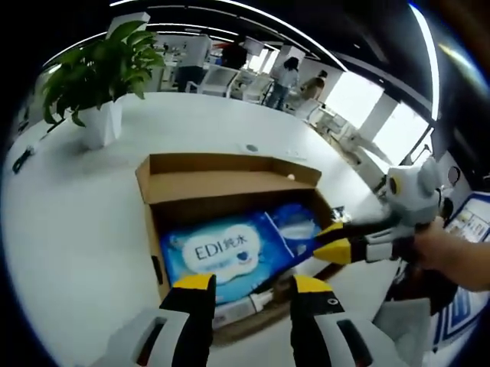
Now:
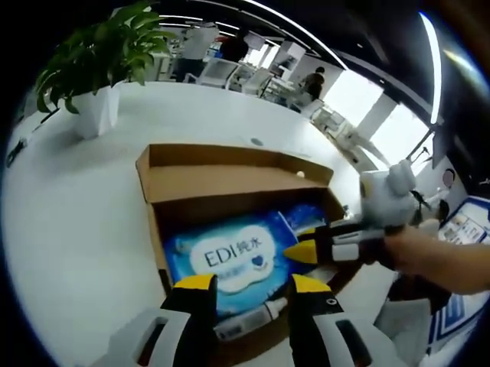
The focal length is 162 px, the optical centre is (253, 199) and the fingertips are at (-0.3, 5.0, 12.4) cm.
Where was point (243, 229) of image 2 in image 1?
[230, 228]
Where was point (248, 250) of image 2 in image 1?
[234, 246]
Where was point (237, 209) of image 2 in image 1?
[228, 210]
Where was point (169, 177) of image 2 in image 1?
[167, 182]
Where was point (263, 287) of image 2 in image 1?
[248, 280]
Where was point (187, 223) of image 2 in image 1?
[181, 222]
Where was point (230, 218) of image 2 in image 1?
[220, 217]
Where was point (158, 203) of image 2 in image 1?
[156, 204]
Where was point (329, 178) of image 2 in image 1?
[317, 179]
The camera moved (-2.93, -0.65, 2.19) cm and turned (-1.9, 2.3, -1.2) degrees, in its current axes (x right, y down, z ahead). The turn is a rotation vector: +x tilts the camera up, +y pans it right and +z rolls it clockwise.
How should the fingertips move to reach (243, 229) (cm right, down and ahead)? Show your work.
In image 1: (230, 228)
Lens distortion: small
Without the rotation = (230, 228) rotated by (1.9, -2.3, 1.2) degrees = (223, 222)
Parallax in x = 223 - 243 = -20 px
Pixels from centre = 223 - 253 = -30 px
Depth = (focal length × move right - pixels from centre × move ahead) / parallax = (162 × (-2.93) - (-30) × 2.19) / (-20) = (-474.66 - (-65.7)) / (-20) = -408.96 / (-20) = 20.4 cm
Right of the camera = (x - centre x) × depth / focal length = (243 - 253) × 20.4 / 162 = -1.3 cm
Down from the camera = (y - centre y) × depth / focal length = (229 - 199) × 20.4 / 162 = 3.8 cm
Offset = (right, down, depth) - fingertips = (-1.3, 3.8, 20.4) - (-0.3, 5.0, 12.4) = (-1.0, -1.2, 8.0) cm
Would the fingertips close on that exact spot? no
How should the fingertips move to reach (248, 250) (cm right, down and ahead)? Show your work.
In image 1: (234, 246)
Lens distortion: small
Without the rotation = (234, 246) rotated by (1.9, -2.3, 1.2) degrees = (227, 240)
Parallax in x = 227 - 248 = -21 px
Pixels from centre = 227 - 253 = -26 px
Depth = (focal length × move right - pixels from centre × move ahead) / parallax = (162 × (-2.93) - (-26) × 2.19) / (-21) = (-474.66 - (-56.94)) / (-21) = -417.72 / (-21) = 19.9 cm
Right of the camera ≈ -0.6 cm
Down from the camera ≈ 6.6 cm
Offset = (right, down, depth) - fingertips = (-0.6, 6.6, 19.9) - (-0.3, 5.0, 12.4) = (-0.3, 1.6, 7.5) cm
Would the fingertips close on that exact spot? no
